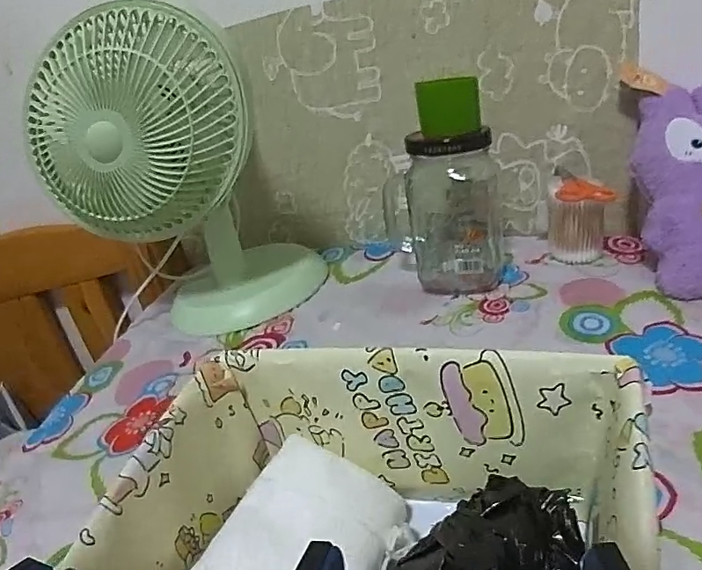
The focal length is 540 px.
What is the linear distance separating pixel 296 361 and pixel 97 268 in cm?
58.1

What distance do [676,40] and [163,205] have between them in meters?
0.494

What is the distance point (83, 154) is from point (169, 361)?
0.205 meters

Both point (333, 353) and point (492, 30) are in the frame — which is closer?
point (333, 353)

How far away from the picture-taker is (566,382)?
0.654 ft

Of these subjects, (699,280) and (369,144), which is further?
(369,144)

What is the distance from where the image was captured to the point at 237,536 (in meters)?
0.200

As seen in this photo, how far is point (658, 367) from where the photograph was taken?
325mm

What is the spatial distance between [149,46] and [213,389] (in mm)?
270

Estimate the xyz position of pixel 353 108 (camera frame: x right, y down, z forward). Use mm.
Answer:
(-4, -193, 570)

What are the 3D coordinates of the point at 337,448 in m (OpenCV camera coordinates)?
(-0.008, 0.077, 0.252)

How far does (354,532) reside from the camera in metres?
0.210

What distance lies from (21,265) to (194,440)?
70.4 cm

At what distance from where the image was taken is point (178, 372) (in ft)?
1.516

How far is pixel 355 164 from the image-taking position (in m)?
0.597

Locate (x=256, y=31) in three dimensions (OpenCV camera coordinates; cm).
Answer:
(-11.5, -28.6, 55.4)

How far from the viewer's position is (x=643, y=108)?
0.448 metres

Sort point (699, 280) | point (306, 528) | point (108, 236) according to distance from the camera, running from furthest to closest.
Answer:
point (108, 236)
point (699, 280)
point (306, 528)

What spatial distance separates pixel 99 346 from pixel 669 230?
77.4cm

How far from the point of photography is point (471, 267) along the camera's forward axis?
453 mm

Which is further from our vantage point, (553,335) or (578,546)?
(553,335)

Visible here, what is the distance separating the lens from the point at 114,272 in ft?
2.328

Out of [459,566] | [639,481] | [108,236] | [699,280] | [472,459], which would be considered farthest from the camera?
[108,236]
